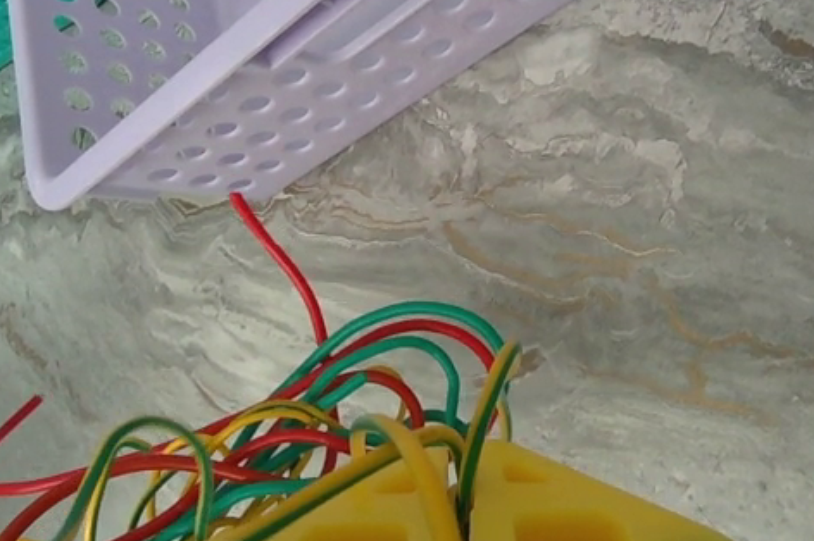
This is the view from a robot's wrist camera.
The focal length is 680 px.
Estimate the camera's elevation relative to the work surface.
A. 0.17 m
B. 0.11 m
A
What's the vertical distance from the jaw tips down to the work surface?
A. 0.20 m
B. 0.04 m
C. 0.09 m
C
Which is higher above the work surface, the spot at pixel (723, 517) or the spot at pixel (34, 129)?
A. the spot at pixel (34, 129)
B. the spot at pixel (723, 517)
A
